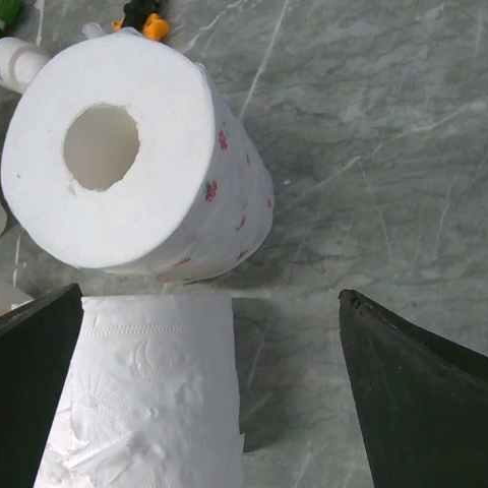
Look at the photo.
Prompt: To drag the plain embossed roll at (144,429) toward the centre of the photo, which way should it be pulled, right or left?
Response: Right

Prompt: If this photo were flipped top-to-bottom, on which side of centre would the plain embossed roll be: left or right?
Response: Left

